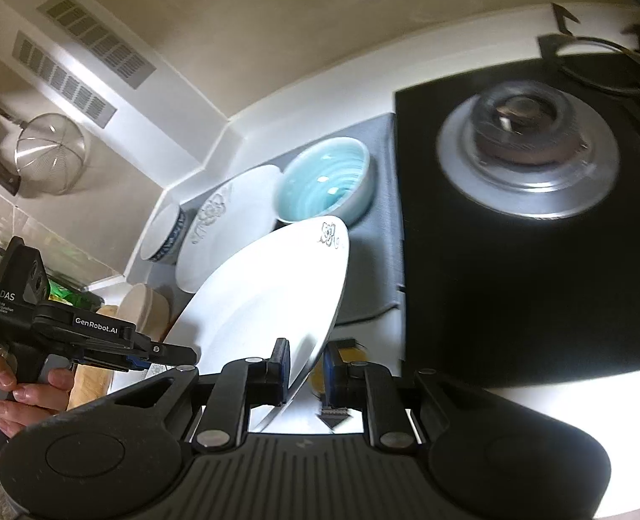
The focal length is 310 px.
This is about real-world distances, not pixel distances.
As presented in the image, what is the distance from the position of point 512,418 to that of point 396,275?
213 mm

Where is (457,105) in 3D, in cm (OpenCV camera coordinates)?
(17.6, -19.7, 33.6)

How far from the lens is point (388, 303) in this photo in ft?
0.85

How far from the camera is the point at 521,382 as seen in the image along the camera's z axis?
17.1cm

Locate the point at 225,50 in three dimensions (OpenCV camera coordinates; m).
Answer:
(-0.171, -0.394, 0.469)

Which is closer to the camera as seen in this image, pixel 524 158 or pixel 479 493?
pixel 479 493

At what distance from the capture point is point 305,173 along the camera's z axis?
1.213ft

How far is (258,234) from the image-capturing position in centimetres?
40.2

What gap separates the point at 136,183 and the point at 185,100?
206 millimetres

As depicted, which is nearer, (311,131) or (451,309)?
(451,309)

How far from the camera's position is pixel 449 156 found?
30.1 cm

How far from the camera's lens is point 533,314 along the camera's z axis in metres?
0.19

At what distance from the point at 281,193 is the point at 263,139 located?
0.28m

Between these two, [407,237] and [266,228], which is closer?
[407,237]

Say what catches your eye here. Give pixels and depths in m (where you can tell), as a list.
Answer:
- black gas hob (524,226): 0.223 m
- plate (264,302)

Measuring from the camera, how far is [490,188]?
0.25 m

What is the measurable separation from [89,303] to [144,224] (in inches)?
13.42

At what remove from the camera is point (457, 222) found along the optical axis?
263 mm
